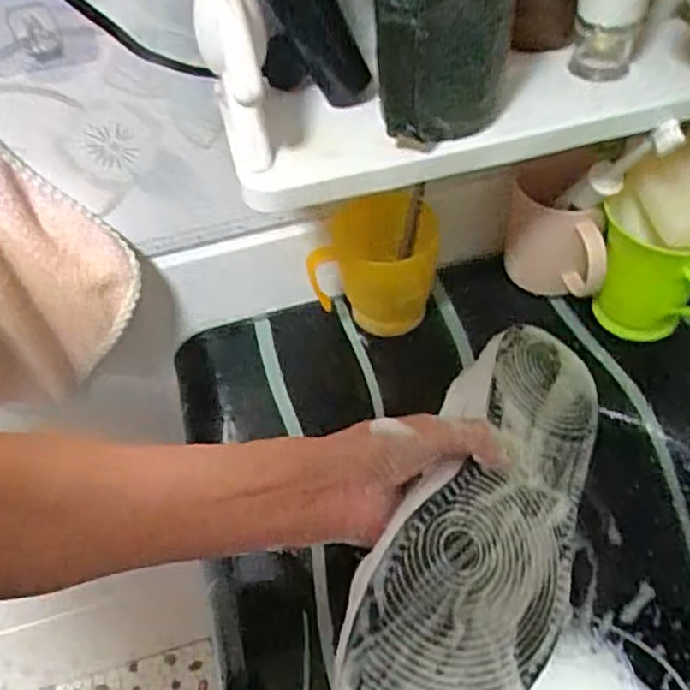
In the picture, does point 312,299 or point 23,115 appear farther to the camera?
point 312,299

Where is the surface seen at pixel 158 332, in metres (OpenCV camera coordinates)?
(-0.173, -0.012, 0.612)

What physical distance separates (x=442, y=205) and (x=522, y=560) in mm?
328

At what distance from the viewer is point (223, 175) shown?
0.500 m

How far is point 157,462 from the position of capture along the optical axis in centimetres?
36.0

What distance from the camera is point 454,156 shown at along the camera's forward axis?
38.2cm

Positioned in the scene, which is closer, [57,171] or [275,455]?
[275,455]

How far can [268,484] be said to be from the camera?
372mm

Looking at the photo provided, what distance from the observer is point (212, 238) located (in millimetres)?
546

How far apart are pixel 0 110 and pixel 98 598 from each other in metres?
0.867

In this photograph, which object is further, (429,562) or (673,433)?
(673,433)

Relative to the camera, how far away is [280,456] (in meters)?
0.378

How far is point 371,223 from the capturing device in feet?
1.896

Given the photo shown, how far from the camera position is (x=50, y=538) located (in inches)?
13.19

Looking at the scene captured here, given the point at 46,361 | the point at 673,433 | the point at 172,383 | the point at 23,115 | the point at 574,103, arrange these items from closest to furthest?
the point at 574,103
the point at 23,115
the point at 673,433
the point at 46,361
the point at 172,383

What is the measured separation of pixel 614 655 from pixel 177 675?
0.879m

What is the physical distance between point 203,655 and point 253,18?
1.116 m

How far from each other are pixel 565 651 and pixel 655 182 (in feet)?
1.228

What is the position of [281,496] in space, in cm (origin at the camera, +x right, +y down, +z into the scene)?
(-3.6, 8.6, 37.3)

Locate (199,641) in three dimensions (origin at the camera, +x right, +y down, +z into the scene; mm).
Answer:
(-263, 537, 1190)

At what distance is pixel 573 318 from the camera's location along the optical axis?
1.940ft

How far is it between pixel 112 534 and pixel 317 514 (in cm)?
11.1

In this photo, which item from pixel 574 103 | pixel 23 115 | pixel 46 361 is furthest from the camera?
pixel 46 361
